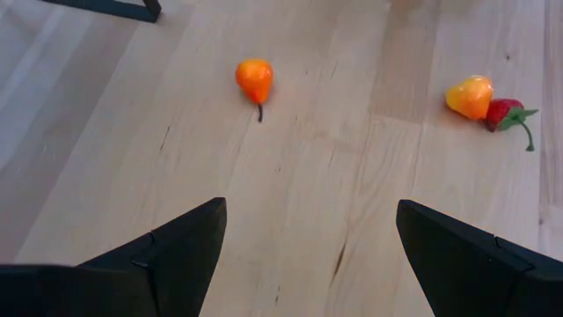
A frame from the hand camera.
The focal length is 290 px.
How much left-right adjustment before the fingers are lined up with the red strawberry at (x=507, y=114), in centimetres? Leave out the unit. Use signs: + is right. 16.3
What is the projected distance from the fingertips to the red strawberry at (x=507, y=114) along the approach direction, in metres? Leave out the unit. 0.123
